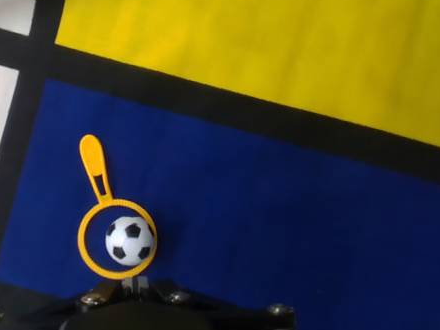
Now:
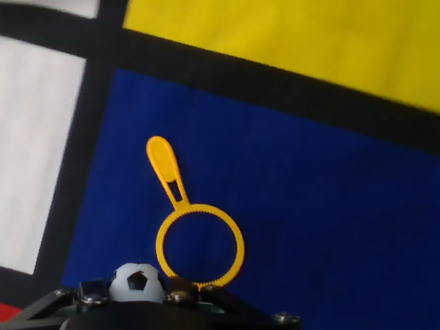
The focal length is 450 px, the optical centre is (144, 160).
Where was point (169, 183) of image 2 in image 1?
[95, 177]
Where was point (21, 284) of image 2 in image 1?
out of view
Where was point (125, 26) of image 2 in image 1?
[57, 42]
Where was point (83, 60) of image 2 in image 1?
[17, 72]
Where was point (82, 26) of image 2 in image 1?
[18, 42]
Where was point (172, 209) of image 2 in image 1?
[96, 202]
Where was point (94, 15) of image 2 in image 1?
[28, 32]
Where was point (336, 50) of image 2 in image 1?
[238, 65]
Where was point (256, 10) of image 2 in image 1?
[169, 30]
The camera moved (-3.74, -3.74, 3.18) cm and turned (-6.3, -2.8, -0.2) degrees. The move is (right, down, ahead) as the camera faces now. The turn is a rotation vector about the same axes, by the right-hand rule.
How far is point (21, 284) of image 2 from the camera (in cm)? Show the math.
Match in image 1: out of view, so can't triangulate
Depth by eye ~ 32.7 cm
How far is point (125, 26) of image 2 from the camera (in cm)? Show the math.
Match in image 1: (57, 42)
Lens distortion: small
With the camera's turn undone = (57, 42) rotated by (6.3, 2.8, 0.2) degrees = (77, -12)
Parallax in x = 77 - 125 = -48 px
Pixels from centre = 77 - 144 = -67 px
Depth = (focal length * move right - pixels from centre * move ahead) / parallax = (450 * (-3.74) - (-67) * 3.18) / (-48) = (-1683 - (-213.06)) / (-48) = -1469.94 / (-48) = 30.6 cm
